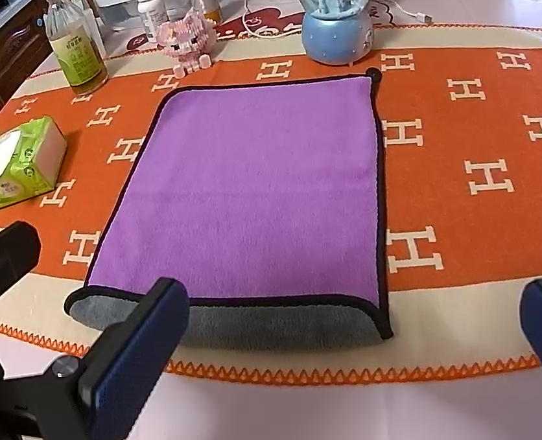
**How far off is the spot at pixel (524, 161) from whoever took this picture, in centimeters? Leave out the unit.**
35.3

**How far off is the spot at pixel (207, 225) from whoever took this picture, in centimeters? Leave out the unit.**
39.2

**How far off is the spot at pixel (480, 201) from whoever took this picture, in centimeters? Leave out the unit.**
34.1

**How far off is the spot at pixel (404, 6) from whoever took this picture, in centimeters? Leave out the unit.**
59.8

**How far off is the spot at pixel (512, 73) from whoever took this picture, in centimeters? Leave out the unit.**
43.7

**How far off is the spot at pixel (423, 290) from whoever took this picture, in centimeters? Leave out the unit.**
30.7

